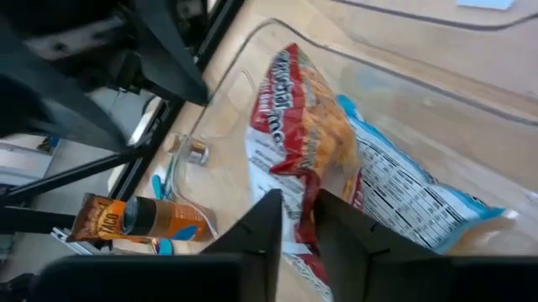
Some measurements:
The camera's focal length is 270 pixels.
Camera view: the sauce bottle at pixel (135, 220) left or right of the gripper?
Left.
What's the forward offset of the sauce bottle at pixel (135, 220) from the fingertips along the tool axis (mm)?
156 mm.
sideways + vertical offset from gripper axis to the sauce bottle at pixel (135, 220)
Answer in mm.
Left by 158 mm, down by 118 mm.
